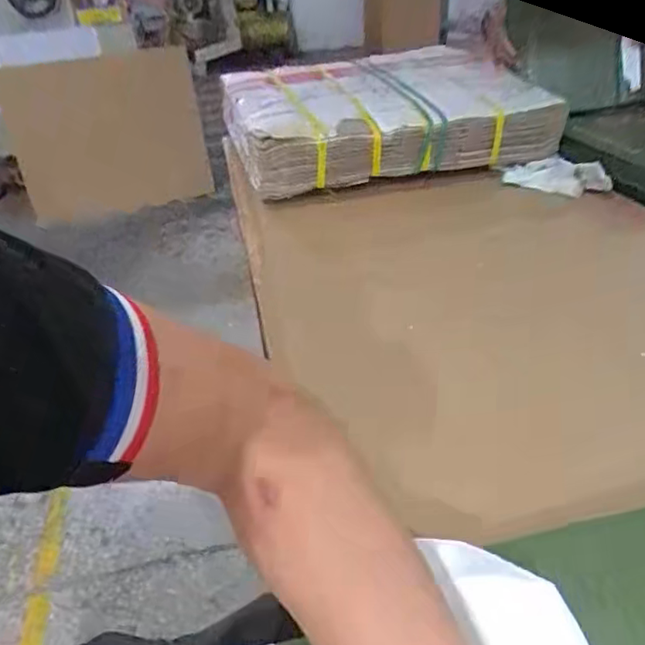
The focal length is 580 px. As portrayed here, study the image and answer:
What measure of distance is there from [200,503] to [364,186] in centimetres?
82.3

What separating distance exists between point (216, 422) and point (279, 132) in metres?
0.710

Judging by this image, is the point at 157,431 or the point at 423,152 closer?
the point at 157,431

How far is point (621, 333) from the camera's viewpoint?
0.970m

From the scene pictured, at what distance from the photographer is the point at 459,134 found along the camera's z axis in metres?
0.853

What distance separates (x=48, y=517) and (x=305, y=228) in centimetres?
92.6

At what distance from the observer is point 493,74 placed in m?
1.087

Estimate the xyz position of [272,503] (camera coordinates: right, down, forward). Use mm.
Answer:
(-22, 79, 254)

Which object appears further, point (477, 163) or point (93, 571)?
point (93, 571)

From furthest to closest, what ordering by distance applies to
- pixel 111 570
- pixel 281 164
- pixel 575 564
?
1. pixel 111 570
2. pixel 281 164
3. pixel 575 564

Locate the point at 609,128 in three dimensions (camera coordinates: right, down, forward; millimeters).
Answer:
(527, -356, 1069)

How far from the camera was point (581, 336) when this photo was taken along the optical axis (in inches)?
40.21

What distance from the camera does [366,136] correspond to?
33.25 inches

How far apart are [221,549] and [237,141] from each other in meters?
0.855

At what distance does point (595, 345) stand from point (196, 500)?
90.9cm

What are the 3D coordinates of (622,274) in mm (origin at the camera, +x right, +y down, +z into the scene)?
(469, -74, 908)

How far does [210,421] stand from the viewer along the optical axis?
269 mm

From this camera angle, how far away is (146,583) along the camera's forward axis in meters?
1.245

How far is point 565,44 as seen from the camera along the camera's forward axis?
936 millimetres

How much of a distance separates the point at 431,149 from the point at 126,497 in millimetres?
1067

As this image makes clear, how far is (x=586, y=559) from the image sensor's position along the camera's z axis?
340mm

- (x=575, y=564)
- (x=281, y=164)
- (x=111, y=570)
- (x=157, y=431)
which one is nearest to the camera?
(x=157, y=431)

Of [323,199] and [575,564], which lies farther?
[323,199]
